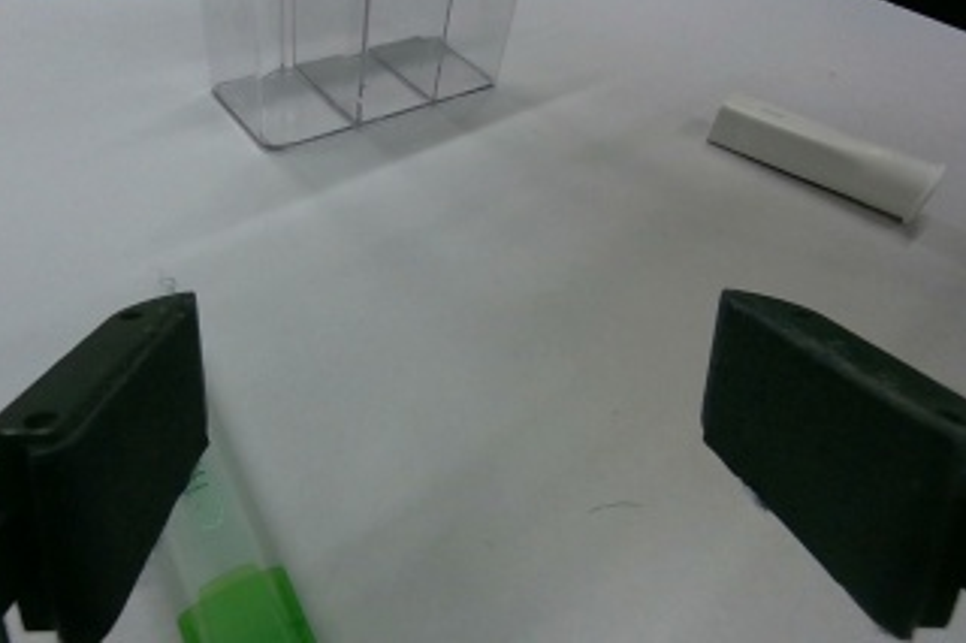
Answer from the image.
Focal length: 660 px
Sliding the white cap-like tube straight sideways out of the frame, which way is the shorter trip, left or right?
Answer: Right.
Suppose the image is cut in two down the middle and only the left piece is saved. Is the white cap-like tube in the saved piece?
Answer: No.
